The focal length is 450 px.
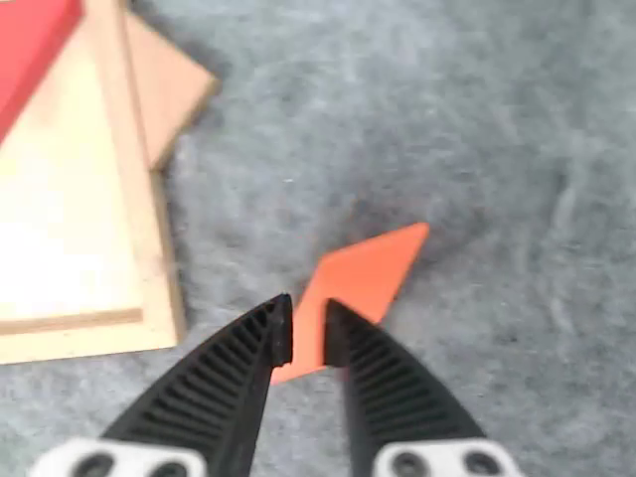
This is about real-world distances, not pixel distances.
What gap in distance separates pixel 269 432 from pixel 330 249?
69mm

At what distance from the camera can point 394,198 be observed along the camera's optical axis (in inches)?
5.75

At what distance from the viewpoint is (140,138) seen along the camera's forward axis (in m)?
0.14

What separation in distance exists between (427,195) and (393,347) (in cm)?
5.9

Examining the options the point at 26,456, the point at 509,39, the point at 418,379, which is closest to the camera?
the point at 418,379

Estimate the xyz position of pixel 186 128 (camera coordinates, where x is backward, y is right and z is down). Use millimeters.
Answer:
(-141, -44, -35)

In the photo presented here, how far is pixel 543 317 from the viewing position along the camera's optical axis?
5.88 inches

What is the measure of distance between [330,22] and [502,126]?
63 millimetres

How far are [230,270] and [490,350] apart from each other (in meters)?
0.09

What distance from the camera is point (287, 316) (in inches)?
4.66

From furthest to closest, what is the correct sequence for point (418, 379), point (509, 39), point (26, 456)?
point (26, 456) > point (509, 39) > point (418, 379)

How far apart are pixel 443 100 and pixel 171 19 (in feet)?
0.29

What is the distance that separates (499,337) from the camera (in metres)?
0.15

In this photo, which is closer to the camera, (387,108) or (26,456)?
(387,108)

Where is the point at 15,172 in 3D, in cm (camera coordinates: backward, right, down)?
(-14.7, -10.2, -2.2)

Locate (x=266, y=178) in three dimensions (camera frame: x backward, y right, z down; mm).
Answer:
(-147, -20, -20)

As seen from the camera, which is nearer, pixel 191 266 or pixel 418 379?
pixel 418 379

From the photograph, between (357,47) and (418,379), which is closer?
(418,379)

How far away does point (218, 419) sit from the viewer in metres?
0.08

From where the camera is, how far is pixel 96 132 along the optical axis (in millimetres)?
144

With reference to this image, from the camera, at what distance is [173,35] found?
5.56 inches

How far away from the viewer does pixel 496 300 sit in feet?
0.49

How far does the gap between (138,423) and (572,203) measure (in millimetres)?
136
